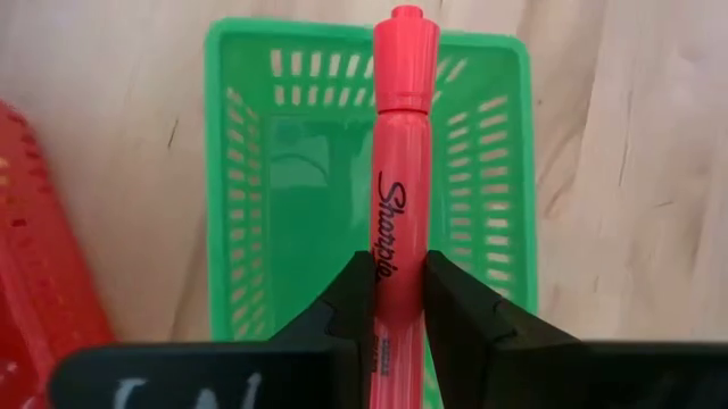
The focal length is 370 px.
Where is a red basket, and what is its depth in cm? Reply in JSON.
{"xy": [54, 323], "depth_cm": 11.4}
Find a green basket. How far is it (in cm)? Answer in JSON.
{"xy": [289, 92], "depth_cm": 15.6}
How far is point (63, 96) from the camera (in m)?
0.16
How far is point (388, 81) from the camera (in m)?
0.10
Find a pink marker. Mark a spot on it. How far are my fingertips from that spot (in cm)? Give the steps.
Where the fingertips would meet: pixel (401, 272), depth ≈ 11.0 cm
Pink marker: pixel (407, 34), depth ≈ 9.7 cm
Ahead = object depth − fingertip depth = 9.7 − 11.0 = -1.3 cm
Right of the fingertips ≈ 0.1 cm
Down from the fingertips ≈ -6.5 cm
Distance = √(ahead² + right² + down²) = √((-1.3)² + 0.1² + (-6.5)²) = 6.6 cm
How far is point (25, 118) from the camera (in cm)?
15.2
